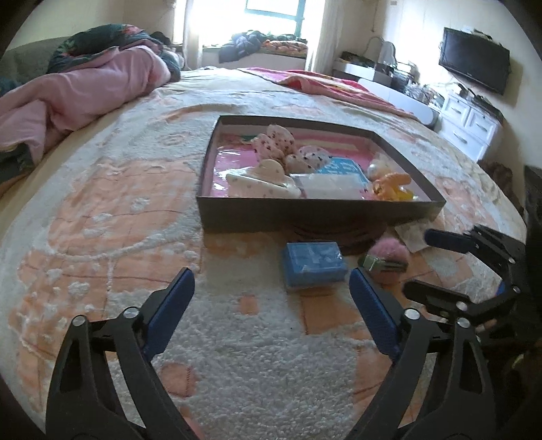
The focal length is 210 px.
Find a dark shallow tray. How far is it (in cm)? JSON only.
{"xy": [318, 211], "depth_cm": 17.8}
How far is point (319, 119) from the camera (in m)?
0.47
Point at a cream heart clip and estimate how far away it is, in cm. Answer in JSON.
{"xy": [262, 177], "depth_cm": 20.5}
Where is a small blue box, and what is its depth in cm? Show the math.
Location: (311, 262)
Edges: (282, 266), (345, 263)
Apparent size = sqrt((345 - 282)^2 + (266 - 263)^2) = 63 px
True size: about 4.5 cm
Distance = focal length * true size / apparent size = 210 * 4.5 / 63 = 15.0 cm
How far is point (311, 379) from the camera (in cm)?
9.7
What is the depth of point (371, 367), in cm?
10.2
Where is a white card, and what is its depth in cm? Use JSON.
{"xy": [411, 233], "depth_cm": 19.5}
